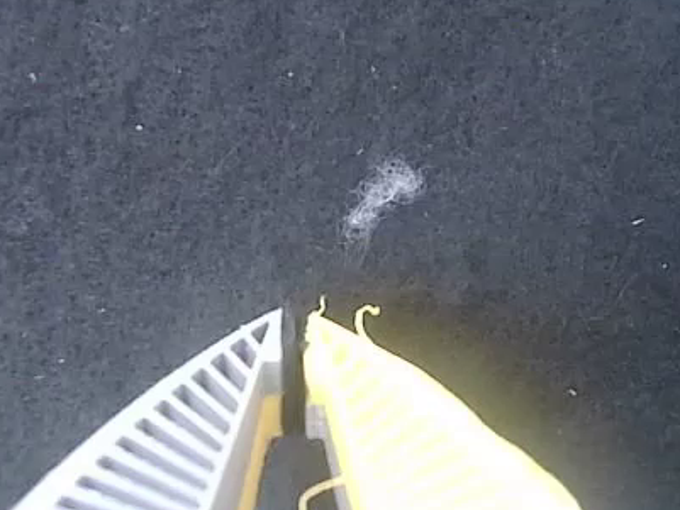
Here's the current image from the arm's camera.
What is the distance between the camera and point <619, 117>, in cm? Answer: 15.3 centimetres
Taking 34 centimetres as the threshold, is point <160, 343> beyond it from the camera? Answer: no
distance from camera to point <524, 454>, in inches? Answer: 5.8 inches
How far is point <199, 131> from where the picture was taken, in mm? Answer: 156 millimetres
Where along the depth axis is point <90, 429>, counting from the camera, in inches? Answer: 6.0 inches
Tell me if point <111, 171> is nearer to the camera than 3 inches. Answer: no
